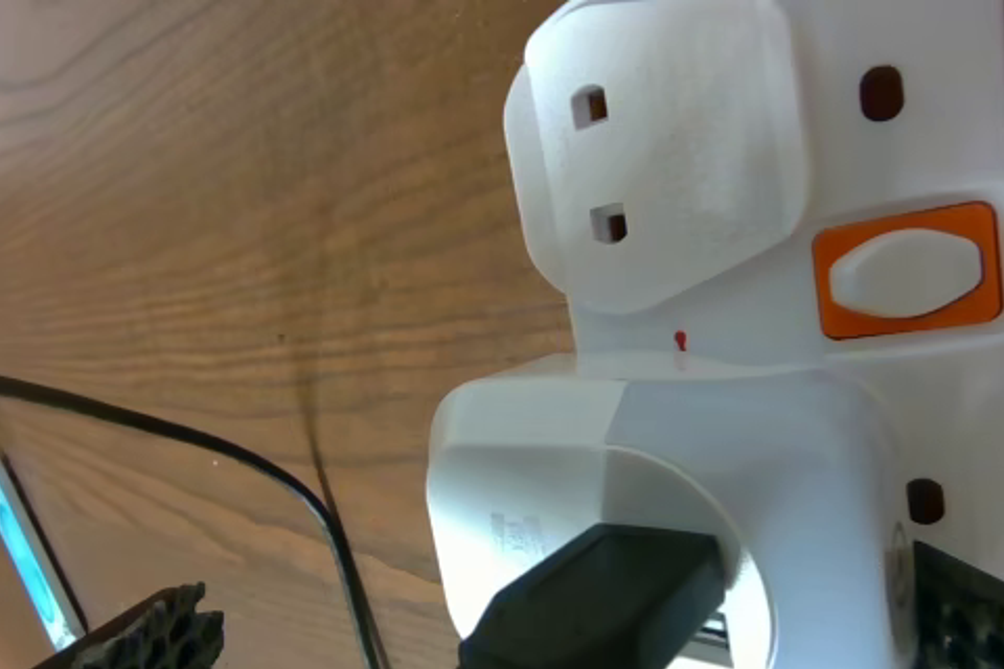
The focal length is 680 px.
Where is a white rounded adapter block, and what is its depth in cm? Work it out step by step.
Pixel: (655, 134)
Edges: (513, 170), (805, 125)
Size in the image = sqrt((805 - 513)^2 + (170 - 125)^2) = 295 px
Real size ≈ 4.7 cm
Depth = focal length * real size / size in the image = 680 * 4.7 / 295 = 10.8 cm
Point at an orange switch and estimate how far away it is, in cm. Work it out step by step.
Pixel: (883, 254)
Edges: (901, 216), (915, 330)
Size in the image = sqrt((915 - 901)^2 + (330 - 216)^2) = 115 px
Real size ≈ 1.5 cm
Depth = focal length * real size / size in the image = 680 * 1.5 / 115 = 8.9 cm
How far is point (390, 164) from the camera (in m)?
0.177
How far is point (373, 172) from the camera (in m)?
0.181
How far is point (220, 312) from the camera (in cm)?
24.7
